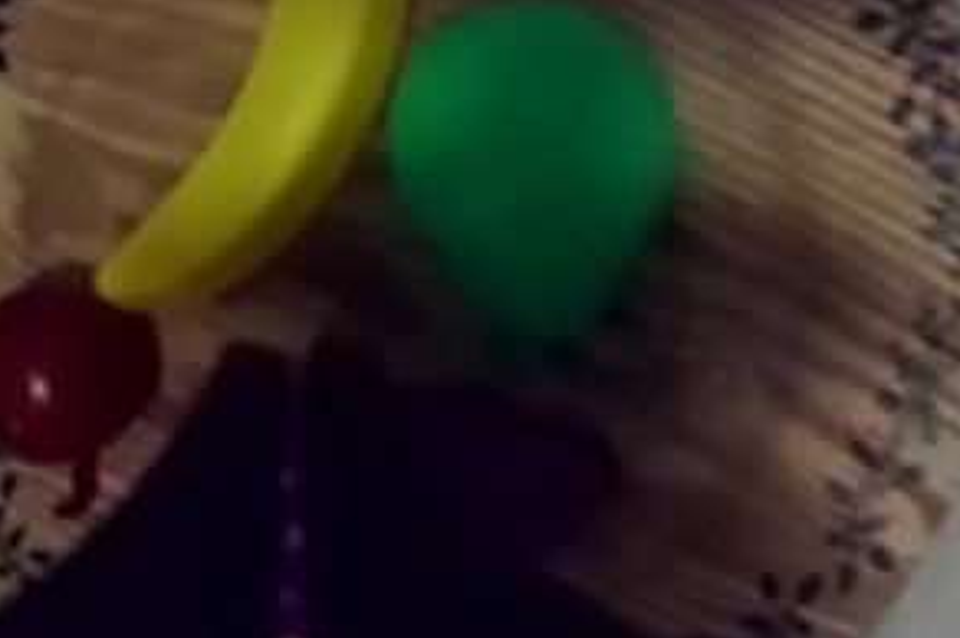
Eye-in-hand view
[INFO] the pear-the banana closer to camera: The pear.
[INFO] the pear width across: 6.5cm.
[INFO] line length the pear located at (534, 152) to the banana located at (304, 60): 6.6cm.
